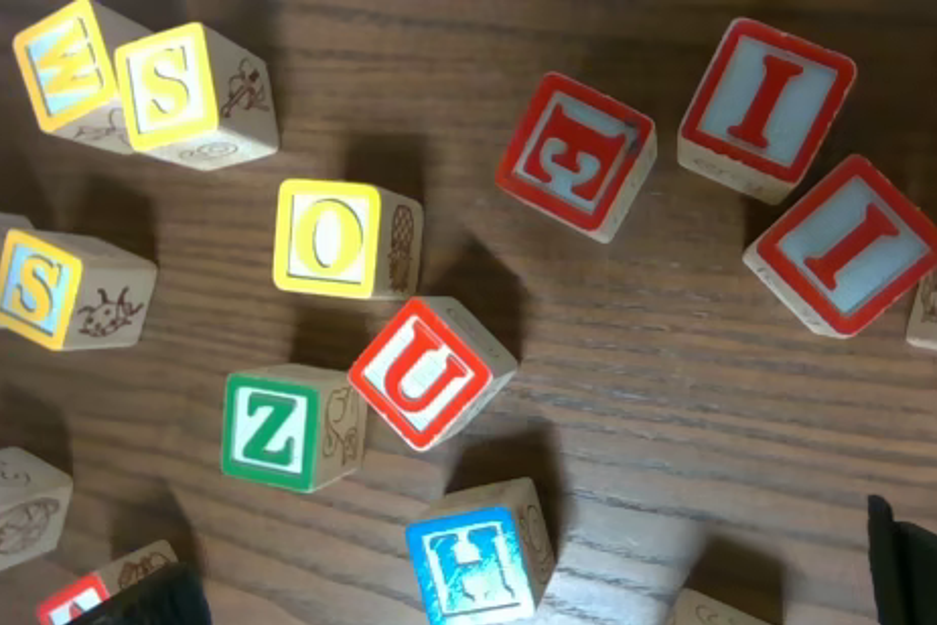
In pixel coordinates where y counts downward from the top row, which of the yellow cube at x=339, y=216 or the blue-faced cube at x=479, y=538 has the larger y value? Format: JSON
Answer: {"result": "the blue-faced cube"}
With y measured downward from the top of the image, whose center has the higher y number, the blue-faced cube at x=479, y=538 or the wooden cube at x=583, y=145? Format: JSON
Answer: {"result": "the blue-faced cube"}
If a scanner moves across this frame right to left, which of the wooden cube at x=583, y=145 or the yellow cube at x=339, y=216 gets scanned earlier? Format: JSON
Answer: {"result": "the wooden cube"}
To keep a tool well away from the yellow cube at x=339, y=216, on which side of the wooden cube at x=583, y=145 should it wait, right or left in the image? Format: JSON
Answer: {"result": "right"}
